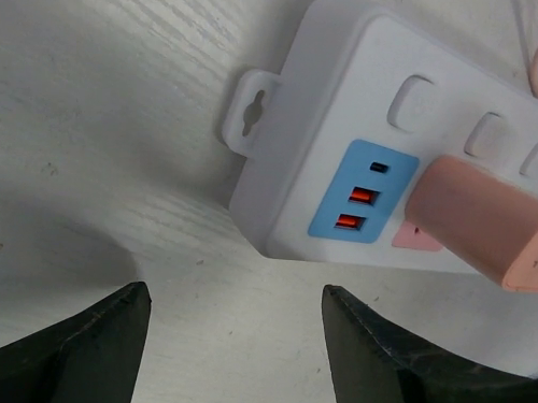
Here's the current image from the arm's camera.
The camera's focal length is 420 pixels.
Q: If the camera were rotated 180 degrees about its viewing axis, would the pink plug appear to the right of the gripper?
A: no
B: yes
A: A
Q: Passing an item from the spot of the pink plug to the spot of the white power strip, which image direction does it move: right or left?
A: left
B: right
A: A
Q: Should the camera swing left or right to carry the white power strip away from the centre of the view?
A: left
B: right
A: A
